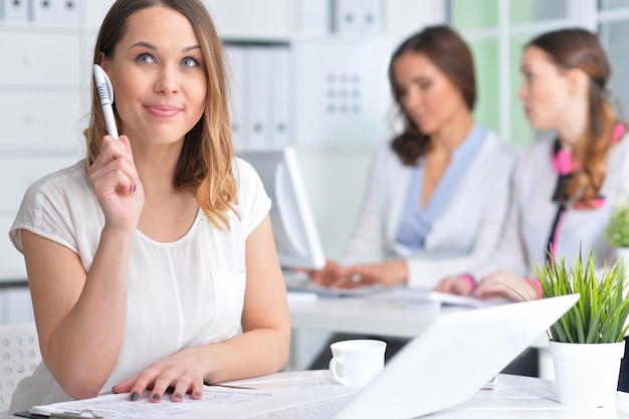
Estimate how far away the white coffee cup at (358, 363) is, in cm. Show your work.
Edges: (329, 363), (384, 363)
Physical size ≈ 7.9 cm
Apparent size = 384 - 329 = 55 px
Focal length ≈ 980 px
Distance from the camera = focal length · physical size / apparent size = 980 · 7.9 / 55 = 140.8 cm
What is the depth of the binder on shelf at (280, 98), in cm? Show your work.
Edges: (282, 48), (280, 148)
Physical size ≈ 38.1 cm
Apparent size = √((282 - 280)² + (148 - 48)²) = 100 px
Distance from the camera = focal length · physical size / apparent size = 980 · 38.1 / 100 = 373.4 cm
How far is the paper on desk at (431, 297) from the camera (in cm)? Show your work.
Edges: (381, 291), (503, 304)
Physical size ≈ 30.2 cm
Apparent size = √((503 - 381)² + (304 - 291)²) = 123 px
Distance from the camera = focal length · physical size / apparent size = 980 · 30.2 / 123 = 240.6 cm
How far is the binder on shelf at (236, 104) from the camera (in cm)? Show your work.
Edges: (234, 46), (242, 149)
Physical size ≈ 38.2 cm
Apparent size = √((242 - 234)² + (149 - 46)²) = 103 px
Distance from the camera = focal length · physical size / apparent size = 980 · 38.2 / 103 = 363.5 cm
